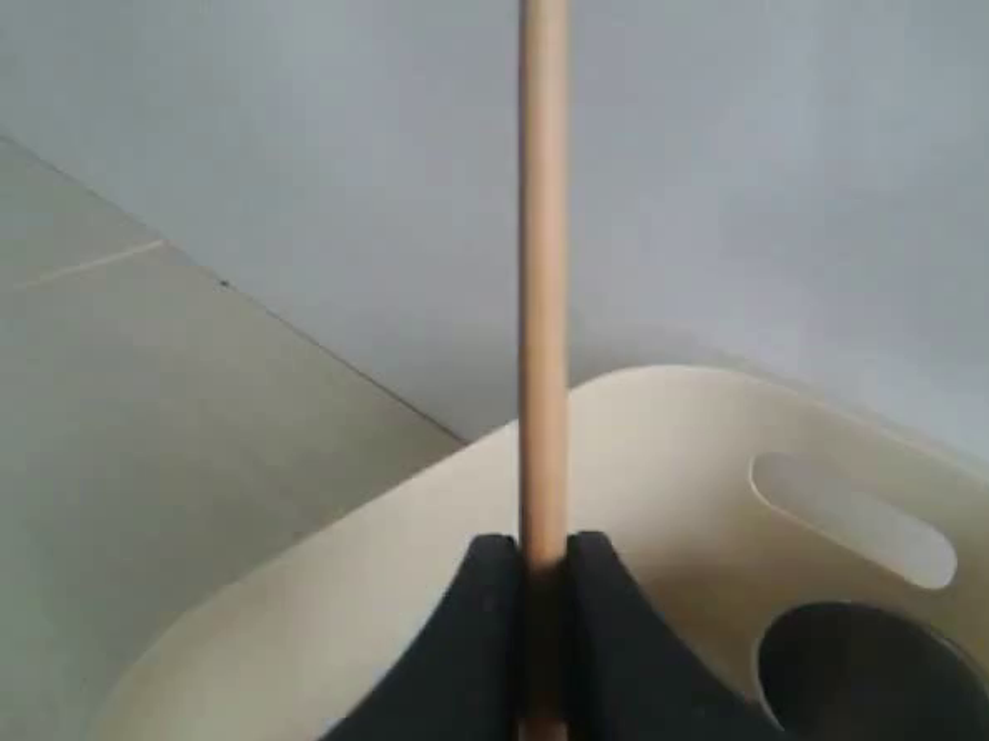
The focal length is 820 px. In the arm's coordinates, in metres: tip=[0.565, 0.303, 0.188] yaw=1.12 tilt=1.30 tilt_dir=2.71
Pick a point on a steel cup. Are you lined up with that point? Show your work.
Steel cup: at (881, 700)
Going straight down, the gripper lands at: (539, 595)
Error right in the image ~ 0.111 m
Error up in the image ~ 0.078 m (as if seen from straight overhead; perspective puts the point's pixel below the landing spot)
Image right, in the arm's axes = (cos(yaw), sin(yaw)) = (cos(1.12), sin(1.12)) = (0.436, 0.900)
Image up, in the arm's axes = (-sin(yaw), cos(yaw)) = (-0.900, 0.436)
Move = error right * image right + error up * image up = 0.111 * (0.436, 0.900) + 0.078 * (-0.900, 0.436) = (-0.022, 0.134) m
Target = tip + move = (0.565, 0.303) + (-0.022, 0.134) = (0.543, 0.437) m
Distance to move = sqrt((-0.022)**2 + 0.134**2) = 0.136 m
Lined up (within 0.02 m)? 0.136 >= 0.02, so no
